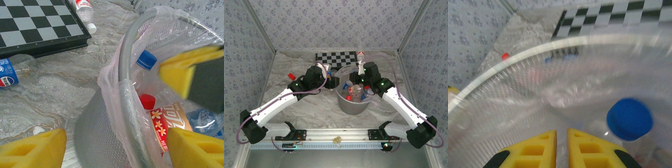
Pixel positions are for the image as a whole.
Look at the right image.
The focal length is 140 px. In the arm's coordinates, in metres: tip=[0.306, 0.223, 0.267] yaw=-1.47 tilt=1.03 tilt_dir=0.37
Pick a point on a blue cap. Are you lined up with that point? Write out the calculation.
Blue cap: at (629, 119)
Spot straight below the gripper: (604, 151)
Error right in the picture ≈ 0.045 m
Error up in the picture ≈ 0.010 m
Picture right, in the arm's axes = (cos(yaw), sin(yaw)) = (cos(-1.47), sin(-1.47)) = (0.101, -0.995)
Picture up, in the arm's axes = (-sin(yaw), cos(yaw)) = (0.995, 0.101)
Move = error right × picture right + error up × picture up = 0.045 × (0.101, -0.995) + 0.010 × (0.995, 0.101) = (0.014, -0.044) m
Goal = tip + move = (0.306, 0.223) + (0.014, -0.044) = (0.320, 0.179) m
Distance to move = √(0.014² + (-0.044)²) = 0.046 m
Lined up (within 0.02 m)? 0.046 ≥ 0.02, so no
